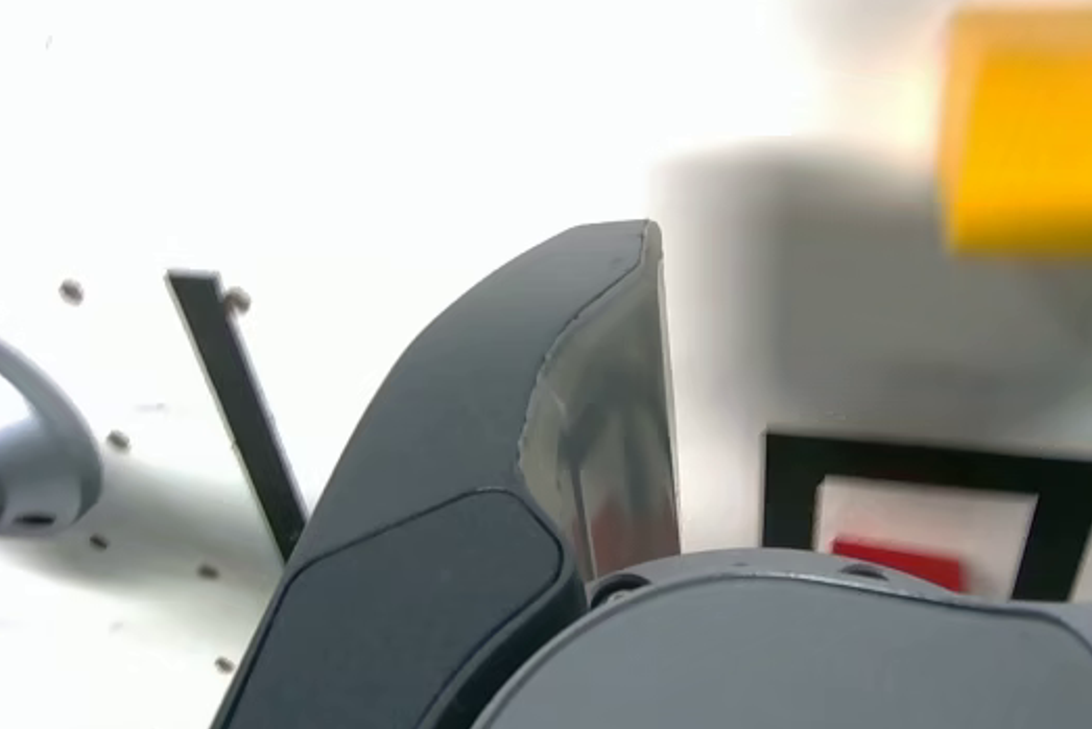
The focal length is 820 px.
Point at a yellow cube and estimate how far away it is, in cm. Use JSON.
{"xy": [1078, 105], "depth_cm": 14.3}
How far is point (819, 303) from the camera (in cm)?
21.8
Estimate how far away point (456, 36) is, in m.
0.20
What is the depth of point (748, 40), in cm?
18.7
